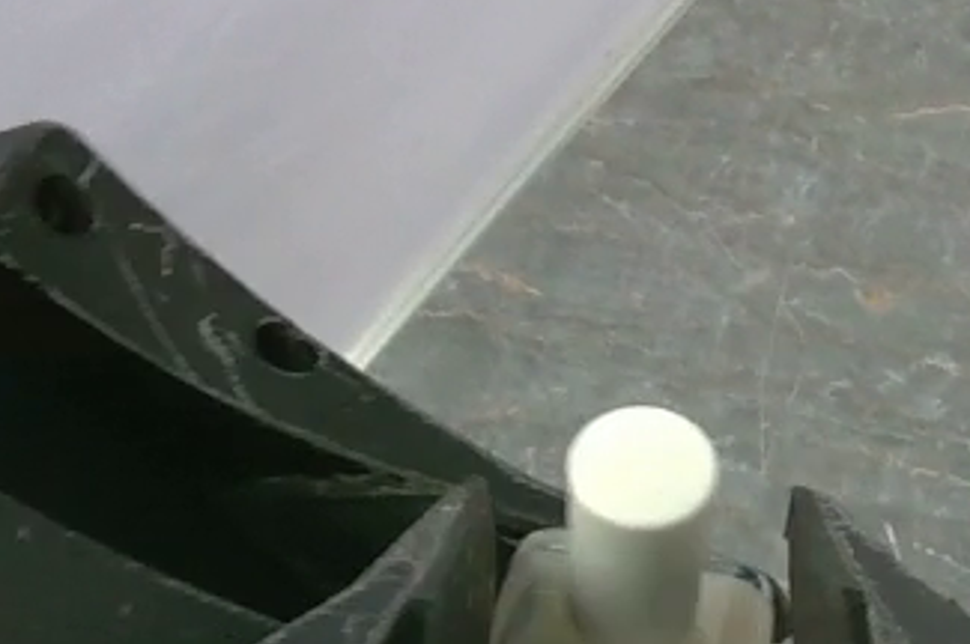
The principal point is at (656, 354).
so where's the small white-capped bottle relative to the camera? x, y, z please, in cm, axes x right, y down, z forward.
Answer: (-0.4, 3.1, 13.6)
